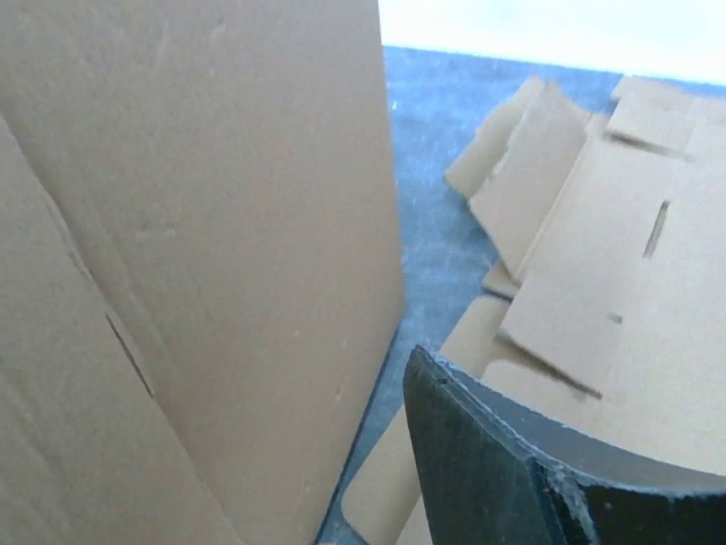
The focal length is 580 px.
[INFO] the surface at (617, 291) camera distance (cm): 36.9
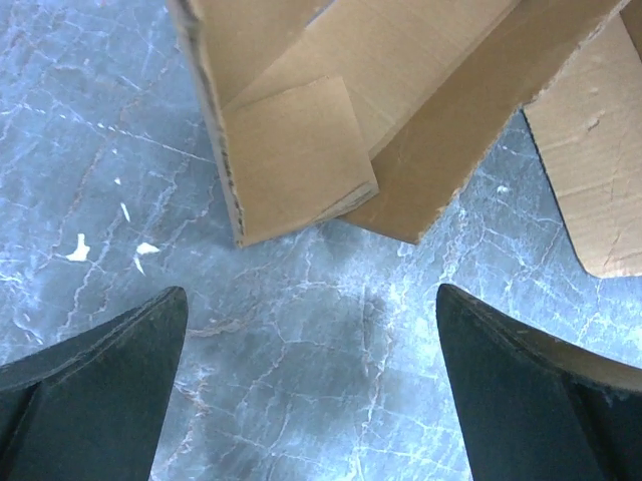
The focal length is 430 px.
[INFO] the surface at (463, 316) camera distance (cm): 12.1
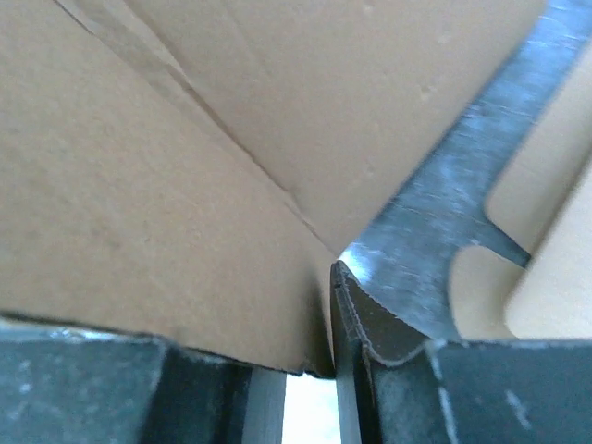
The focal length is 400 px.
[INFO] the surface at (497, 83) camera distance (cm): 23.3
